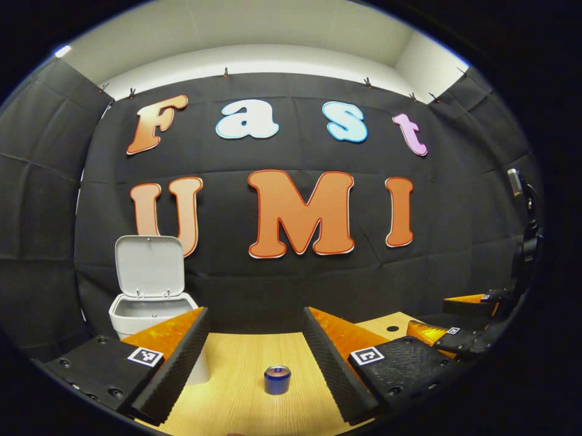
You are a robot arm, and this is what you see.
Prompt: Tell me how far it is between pixel (251, 278) and pixel (289, 322). Use m. Just the number.
Response: 0.281

Prompt: Let me know the depth of pixel (386, 289). Use m. Just the number.
Response: 0.752

Prompt: Given pixel (303, 126) and pixel (120, 264), return the one farther from the camera.
Response: pixel (303, 126)

Prompt: Say the depth of pixel (297, 94). Use m. Just the number.
Response: 0.711

Prompt: depth from camera for pixel (273, 171)
Use m. Just the number.
Response: 0.652

Prompt: Tell me the distance from the viewpoint to pixel (289, 322). Use m. Just the number.
Response: 0.684

Prompt: In this image, is pixel (251, 278) over 0.33 m away from the camera? Answer yes or no.
Response: yes

Prompt: Let me check the distance from pixel (120, 264) to pixel (273, 171). Use m. Just the number.
Response: 0.602

